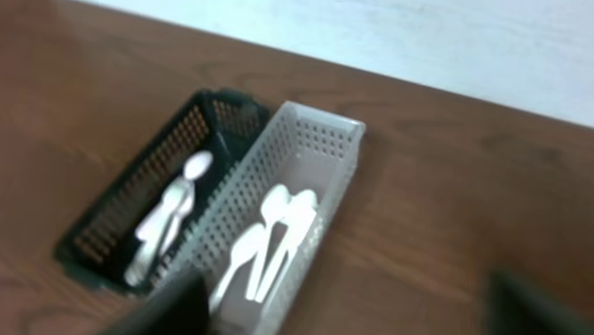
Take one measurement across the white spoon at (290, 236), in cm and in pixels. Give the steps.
Actual size ≈ 16.2 cm
Edge pixels: (259, 303), (311, 192)
Size in pixels = √((311 − 259)² + (303 − 192)²) = 123 px
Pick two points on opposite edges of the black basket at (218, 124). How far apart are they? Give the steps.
Actual size ≈ 30.0 cm
Edge pixels: (90, 287), (227, 90)
Size in pixels = √((227 − 90)² + (287 − 90)²) = 240 px
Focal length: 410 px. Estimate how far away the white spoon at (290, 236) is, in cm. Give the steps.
Depth = focal length × actual size ÷ size in pixels = 410 × 16.2 ÷ 123 = 54.0 cm
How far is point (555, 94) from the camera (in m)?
0.640
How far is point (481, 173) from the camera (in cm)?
60.8
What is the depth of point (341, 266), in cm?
52.5
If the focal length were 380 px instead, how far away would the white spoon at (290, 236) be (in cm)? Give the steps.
Depth = focal length × actual size ÷ size in pixels = 380 × 16.2 ÷ 123 = 50.0 cm
